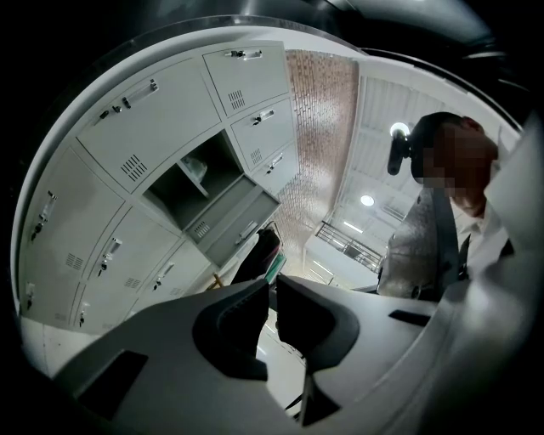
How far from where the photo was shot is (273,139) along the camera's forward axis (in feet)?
2.200

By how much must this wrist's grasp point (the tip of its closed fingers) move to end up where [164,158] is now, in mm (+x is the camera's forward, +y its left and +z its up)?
(226, 379, 251)

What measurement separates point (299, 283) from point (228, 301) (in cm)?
5.1

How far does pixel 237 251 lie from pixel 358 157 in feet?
15.384

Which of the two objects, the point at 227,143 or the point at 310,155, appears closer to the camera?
the point at 227,143

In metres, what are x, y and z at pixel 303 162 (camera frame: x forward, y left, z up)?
(1.862, -0.452, 0.829)

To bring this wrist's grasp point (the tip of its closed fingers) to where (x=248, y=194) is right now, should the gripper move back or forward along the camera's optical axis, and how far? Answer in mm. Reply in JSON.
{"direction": "forward", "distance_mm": 503}

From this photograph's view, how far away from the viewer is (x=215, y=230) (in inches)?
21.48

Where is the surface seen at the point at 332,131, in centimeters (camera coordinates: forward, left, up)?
(206.3, -113.2, 163.4)

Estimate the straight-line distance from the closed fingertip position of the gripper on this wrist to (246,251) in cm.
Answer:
125.1

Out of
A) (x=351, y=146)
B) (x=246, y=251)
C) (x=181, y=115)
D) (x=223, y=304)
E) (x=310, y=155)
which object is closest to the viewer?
(x=223, y=304)

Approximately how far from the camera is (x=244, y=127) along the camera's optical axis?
0.504 m

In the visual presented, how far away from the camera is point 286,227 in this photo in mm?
2610

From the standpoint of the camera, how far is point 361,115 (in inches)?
96.00

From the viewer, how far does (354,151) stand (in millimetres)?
3473

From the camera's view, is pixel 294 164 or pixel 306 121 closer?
pixel 294 164

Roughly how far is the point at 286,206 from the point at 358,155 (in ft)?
11.036

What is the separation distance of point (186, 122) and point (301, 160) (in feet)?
5.559

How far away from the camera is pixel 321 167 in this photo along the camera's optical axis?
2501 mm

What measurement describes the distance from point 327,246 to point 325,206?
1.650 meters

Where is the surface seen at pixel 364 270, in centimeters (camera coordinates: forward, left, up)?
(391.4, -331.2, -199.2)

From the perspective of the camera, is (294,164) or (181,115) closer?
(181,115)

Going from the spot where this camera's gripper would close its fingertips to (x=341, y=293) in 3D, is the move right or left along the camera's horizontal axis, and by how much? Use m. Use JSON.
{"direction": "right", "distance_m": 0.035}

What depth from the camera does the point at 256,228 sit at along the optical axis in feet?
1.875

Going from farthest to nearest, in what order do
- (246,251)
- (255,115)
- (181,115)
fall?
(246,251) > (255,115) > (181,115)

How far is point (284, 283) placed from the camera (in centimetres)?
9.3

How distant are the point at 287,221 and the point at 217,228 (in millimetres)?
2068
